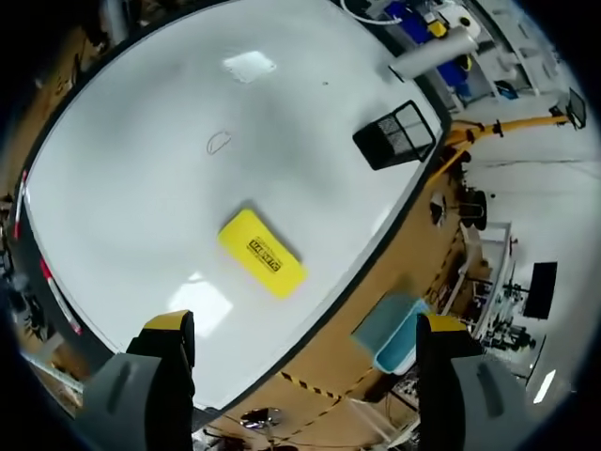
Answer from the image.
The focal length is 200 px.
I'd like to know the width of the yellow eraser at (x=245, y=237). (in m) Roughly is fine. That'd be about 0.05 m.
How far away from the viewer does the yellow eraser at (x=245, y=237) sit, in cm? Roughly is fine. Approximately 21 cm.
